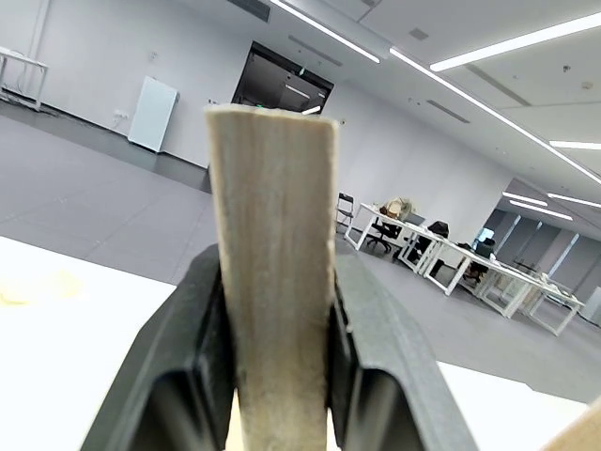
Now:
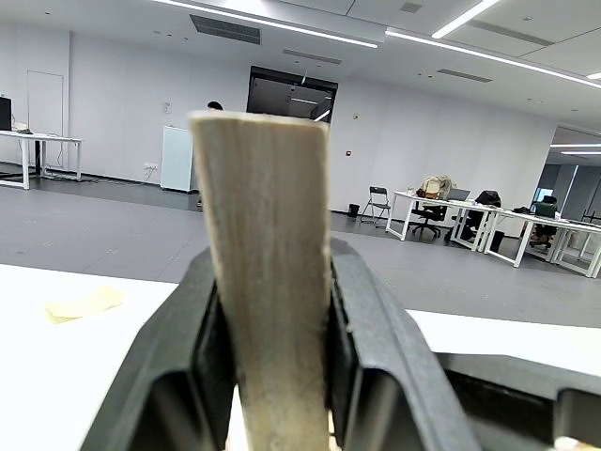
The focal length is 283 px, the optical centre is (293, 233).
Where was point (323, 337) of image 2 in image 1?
on the gripper
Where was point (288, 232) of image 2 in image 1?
moved
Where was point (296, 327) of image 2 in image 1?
moved
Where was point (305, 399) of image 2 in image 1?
moved
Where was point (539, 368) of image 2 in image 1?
out of view
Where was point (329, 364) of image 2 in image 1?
on the gripper
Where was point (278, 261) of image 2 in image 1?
moved
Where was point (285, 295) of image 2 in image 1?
moved
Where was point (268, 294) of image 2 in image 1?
moved
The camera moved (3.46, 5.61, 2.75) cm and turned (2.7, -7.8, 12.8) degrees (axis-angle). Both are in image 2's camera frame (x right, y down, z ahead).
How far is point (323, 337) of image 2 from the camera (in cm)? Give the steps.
Match in image 1: it moves with the camera, so can't triangulate
Depth ≈ 6.3 cm
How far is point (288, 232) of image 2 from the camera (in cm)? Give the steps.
Match in image 1: it moved, so can't triangulate
Depth ≈ 5.8 cm
